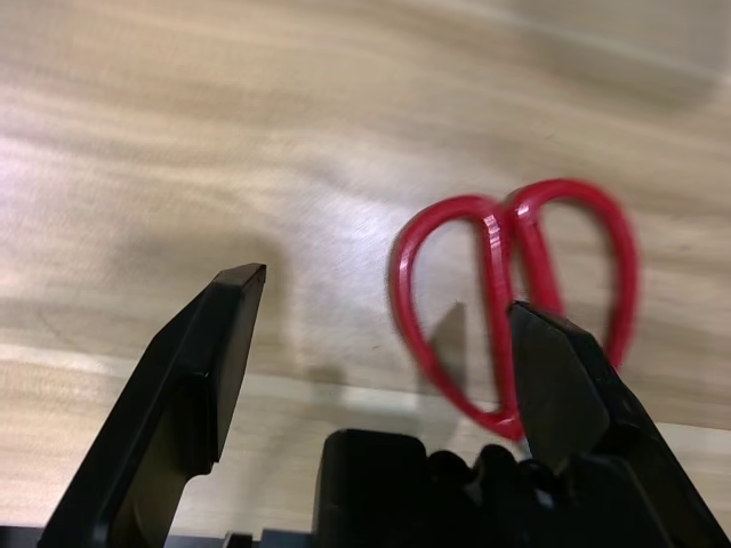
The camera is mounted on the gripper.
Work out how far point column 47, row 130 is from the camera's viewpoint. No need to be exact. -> 5in.
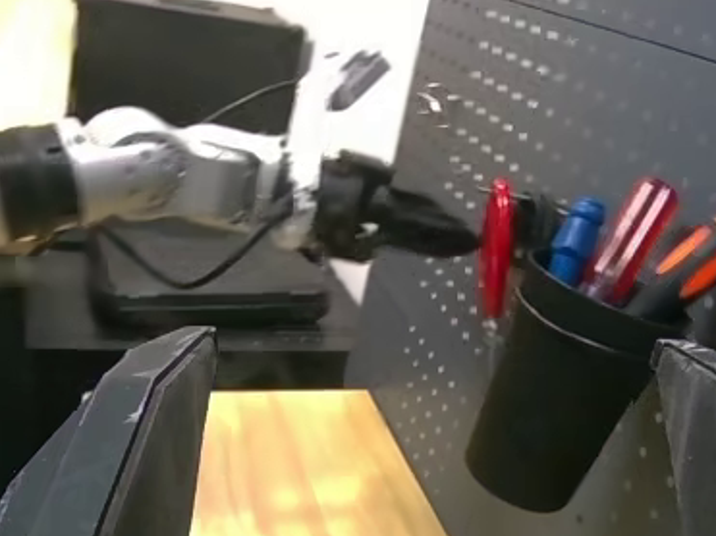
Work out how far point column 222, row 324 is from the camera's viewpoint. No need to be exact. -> 43in.
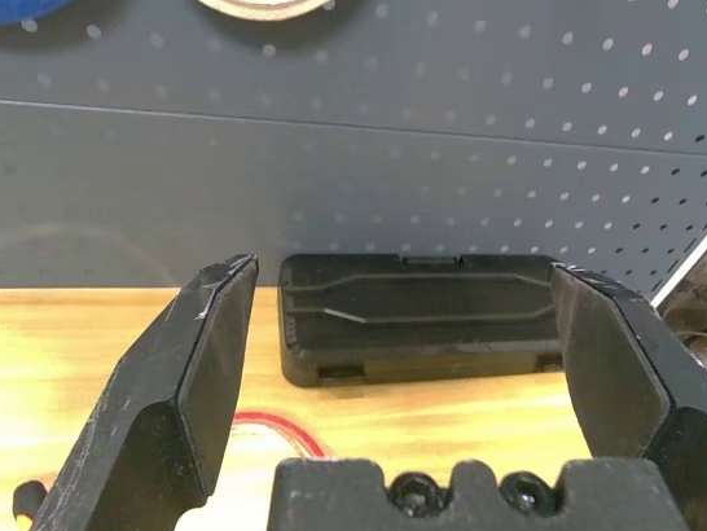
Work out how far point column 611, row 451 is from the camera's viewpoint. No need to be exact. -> 4in.
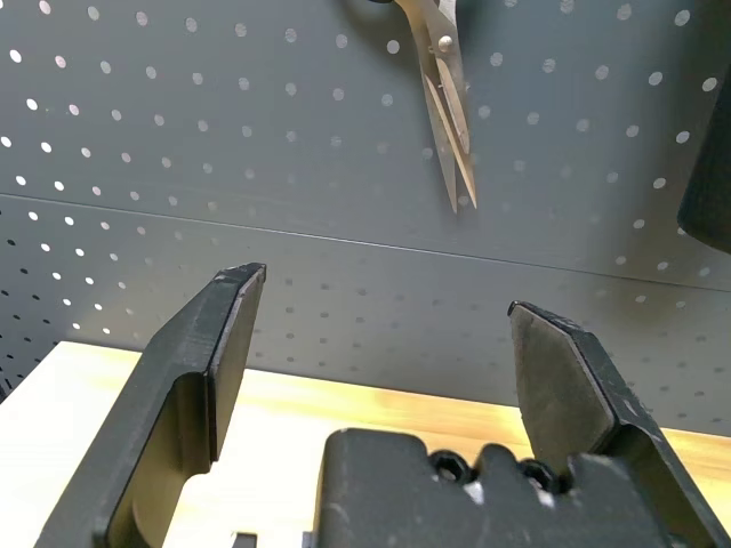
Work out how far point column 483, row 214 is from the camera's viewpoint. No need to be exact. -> 10in.
